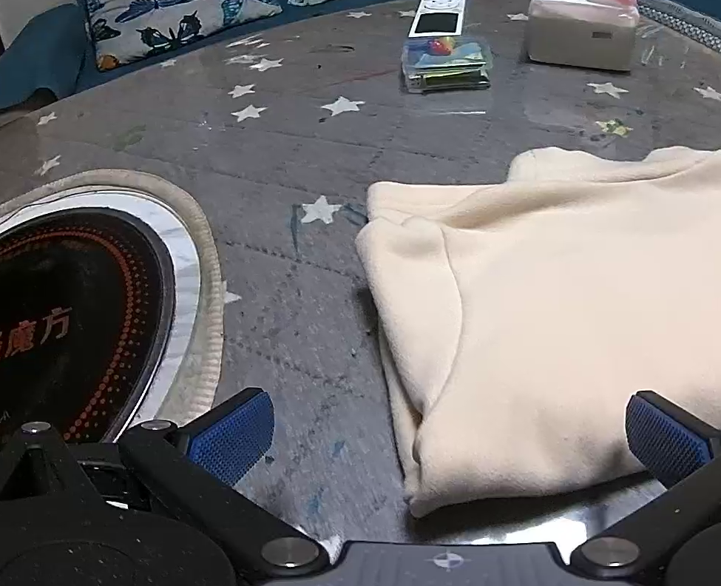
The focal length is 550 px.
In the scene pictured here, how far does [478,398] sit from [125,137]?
0.358m

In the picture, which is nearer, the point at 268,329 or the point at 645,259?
the point at 645,259

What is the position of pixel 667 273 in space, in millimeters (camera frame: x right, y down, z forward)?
(122, -7, 196)

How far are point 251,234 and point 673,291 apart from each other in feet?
0.681

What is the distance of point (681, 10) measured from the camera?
4.142ft

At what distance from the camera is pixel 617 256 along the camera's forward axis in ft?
0.679

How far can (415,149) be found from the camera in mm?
322

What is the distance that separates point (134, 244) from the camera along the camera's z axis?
305 mm

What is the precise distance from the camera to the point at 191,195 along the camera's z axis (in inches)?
12.79

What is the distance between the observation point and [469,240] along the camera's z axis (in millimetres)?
231

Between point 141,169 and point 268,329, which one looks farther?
point 141,169

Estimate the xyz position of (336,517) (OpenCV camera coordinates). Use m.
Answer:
(-0.010, 0.077, 0.178)

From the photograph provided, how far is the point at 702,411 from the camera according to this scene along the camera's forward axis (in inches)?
6.09

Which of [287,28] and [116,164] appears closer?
[116,164]

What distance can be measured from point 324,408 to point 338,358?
0.078 feet

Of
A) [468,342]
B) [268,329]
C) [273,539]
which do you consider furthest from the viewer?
[268,329]

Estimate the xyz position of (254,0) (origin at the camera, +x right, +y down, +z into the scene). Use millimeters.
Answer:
(-359, -886, 1509)

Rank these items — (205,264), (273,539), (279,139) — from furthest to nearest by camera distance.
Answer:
(279,139), (205,264), (273,539)

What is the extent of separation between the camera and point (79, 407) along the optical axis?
0.229 m

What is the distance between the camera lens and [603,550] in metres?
0.059

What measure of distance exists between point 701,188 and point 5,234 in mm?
445

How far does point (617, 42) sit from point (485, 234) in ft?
0.807

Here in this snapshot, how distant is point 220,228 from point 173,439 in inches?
8.03
